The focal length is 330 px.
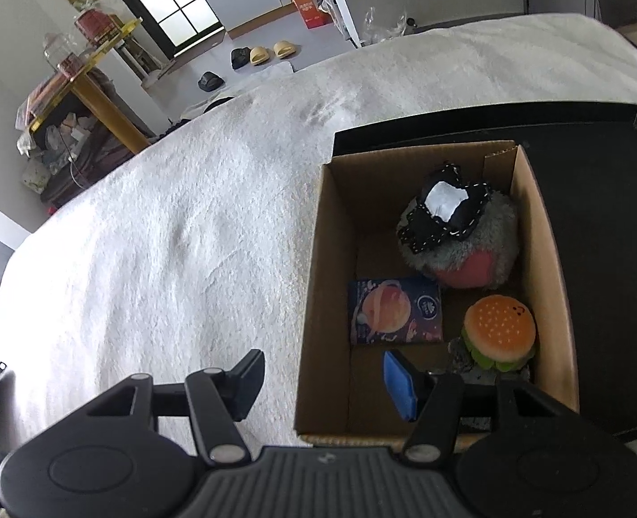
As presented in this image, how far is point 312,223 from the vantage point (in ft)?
1.175

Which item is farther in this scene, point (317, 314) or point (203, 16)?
point (203, 16)

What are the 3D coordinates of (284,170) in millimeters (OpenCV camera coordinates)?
(-44, -115, 423)

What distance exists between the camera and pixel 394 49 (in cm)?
49.1

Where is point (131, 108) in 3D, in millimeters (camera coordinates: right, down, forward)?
(-913, -749, 1322)

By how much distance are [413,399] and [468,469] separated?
0.044 m

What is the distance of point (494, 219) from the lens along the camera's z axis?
0.658ft

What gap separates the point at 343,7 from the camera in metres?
1.177

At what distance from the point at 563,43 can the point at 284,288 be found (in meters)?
0.608

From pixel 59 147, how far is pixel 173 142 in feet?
3.109

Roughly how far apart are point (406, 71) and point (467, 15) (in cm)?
122.2

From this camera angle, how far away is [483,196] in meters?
0.193

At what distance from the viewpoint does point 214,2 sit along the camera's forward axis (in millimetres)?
1812

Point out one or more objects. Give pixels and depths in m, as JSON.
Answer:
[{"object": "brown cardboard box", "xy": [324, 256], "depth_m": 0.222}, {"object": "toy hamburger", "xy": [500, 331], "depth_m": 0.188}, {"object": "black tray", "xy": [606, 229], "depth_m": 0.226}, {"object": "white bedcover", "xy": [173, 229], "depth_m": 0.462}, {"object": "small blue printed packet", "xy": [397, 312], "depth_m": 0.241}]

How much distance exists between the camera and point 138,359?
367 millimetres

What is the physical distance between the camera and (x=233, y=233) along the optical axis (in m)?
0.405

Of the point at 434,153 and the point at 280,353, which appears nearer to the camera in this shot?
the point at 434,153

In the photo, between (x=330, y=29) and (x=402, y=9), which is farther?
(x=330, y=29)
